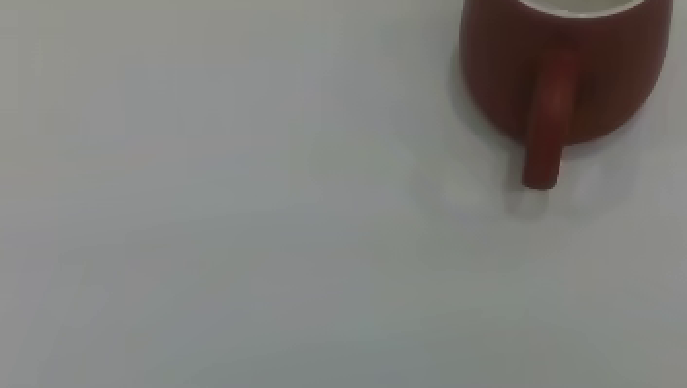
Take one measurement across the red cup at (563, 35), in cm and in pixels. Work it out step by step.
Real span: about 9.1 cm
Edges: (463, 16), (665, 56)
Apparent span = sqrt((665 - 463)^2 + (56 - 16)^2) = 206 px
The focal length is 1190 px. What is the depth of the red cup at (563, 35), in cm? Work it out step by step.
Depth = focal length * real span / apparent span = 1190 * 9.1 / 206 = 52.6 cm
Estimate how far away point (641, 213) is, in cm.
53.5
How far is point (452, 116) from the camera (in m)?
0.56
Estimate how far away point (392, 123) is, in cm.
55.8
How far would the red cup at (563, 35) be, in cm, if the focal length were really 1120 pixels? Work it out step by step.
Depth = focal length * real span / apparent span = 1120 * 9.1 / 206 = 49.5 cm
